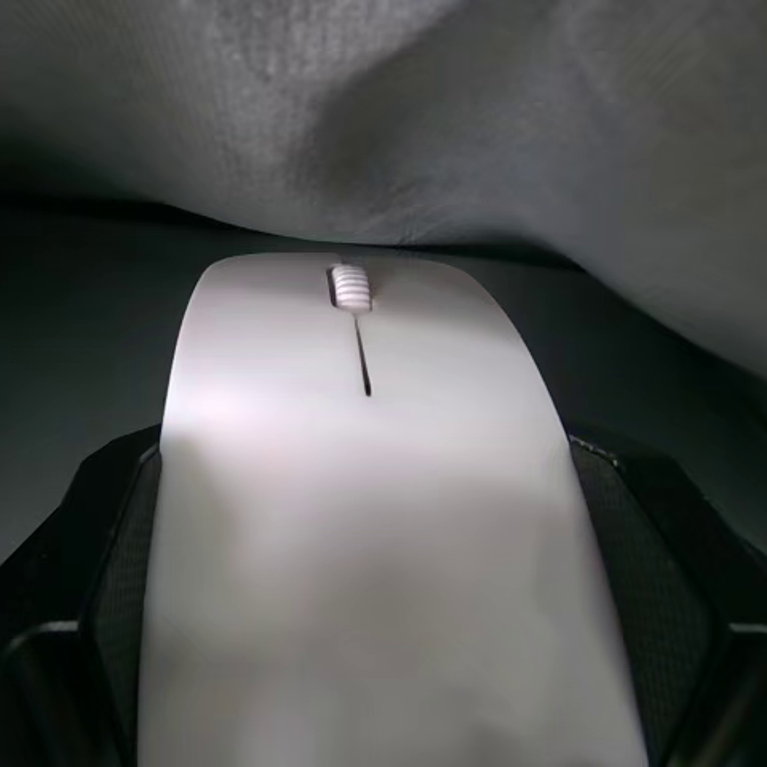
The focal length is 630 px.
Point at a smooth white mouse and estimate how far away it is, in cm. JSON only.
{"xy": [377, 587], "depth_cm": 7.3}
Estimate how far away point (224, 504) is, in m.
0.077
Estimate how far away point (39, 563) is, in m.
0.065
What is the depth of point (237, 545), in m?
0.074
